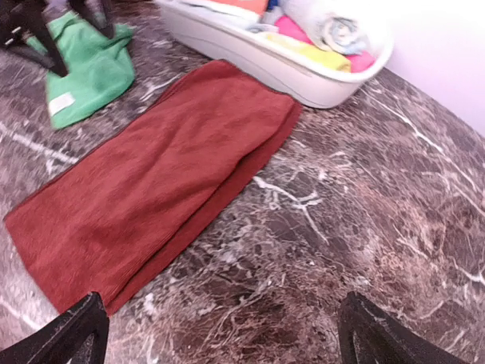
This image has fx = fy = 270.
Query: need the TCP aimed at the green towel at pixel column 93, row 72, camera frame up or down?
(A) down
(B) up
Result: B
Query: For the small white tag at pixel column 60, row 103, what's the left/right correction for the gripper?
(A) right: 22 cm
(B) left: 22 cm
Result: B
Query: Give me the side offset to the green towel at pixel column 93, row 72, measured from the fingertips.
(A) right: 18 cm
(B) left: 18 cm
Result: B
Query: Measured only along the gripper's pointing direction, how far away from the fingertips is the small white tag at pixel column 60, row 103?
(A) 56 cm
(B) 26 cm
(C) 38 cm
(D) 18 cm
Result: B
Query: How much should the hand move up or down, in its own frame, to line up with the small white tag at pixel column 60, row 103?
(A) down: 3 cm
(B) up: 3 cm
Result: B
Query: What's the range from the camera to the green towel at pixel column 93, row 72?
(A) 34 cm
(B) 64 cm
Result: A
